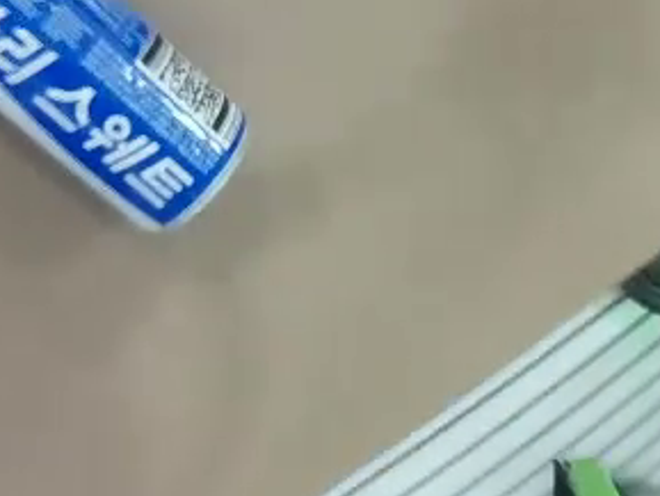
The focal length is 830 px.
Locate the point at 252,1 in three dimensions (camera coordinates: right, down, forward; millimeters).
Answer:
(-28, -92, 298)

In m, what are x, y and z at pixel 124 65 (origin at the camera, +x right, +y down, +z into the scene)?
(-0.061, -0.055, 0.237)

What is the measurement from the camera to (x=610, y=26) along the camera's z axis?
0.369 metres

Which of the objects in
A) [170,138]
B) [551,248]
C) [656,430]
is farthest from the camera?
[656,430]

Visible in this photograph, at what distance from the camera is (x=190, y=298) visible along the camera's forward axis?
0.317 metres

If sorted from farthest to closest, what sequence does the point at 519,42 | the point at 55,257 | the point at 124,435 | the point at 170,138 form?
the point at 519,42 → the point at 124,435 → the point at 55,257 → the point at 170,138

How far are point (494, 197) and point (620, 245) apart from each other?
0.088m

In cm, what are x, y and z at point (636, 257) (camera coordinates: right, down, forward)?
(16.0, 0.4, 41.3)

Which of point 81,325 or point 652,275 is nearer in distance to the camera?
point 81,325

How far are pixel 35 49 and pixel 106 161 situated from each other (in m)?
0.041

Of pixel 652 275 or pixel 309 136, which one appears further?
pixel 652 275

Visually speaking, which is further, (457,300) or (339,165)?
(457,300)

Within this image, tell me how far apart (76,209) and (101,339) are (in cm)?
5.2

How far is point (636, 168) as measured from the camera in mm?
398

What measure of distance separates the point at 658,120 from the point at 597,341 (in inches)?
10.17

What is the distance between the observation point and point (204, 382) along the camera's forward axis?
32.8 cm

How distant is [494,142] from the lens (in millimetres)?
357

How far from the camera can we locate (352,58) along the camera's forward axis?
0.320m

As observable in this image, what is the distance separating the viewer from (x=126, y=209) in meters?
0.261

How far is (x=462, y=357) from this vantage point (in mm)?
380

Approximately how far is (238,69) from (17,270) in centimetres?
11.0

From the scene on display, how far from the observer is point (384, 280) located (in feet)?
1.154

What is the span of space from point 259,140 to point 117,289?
0.078 metres
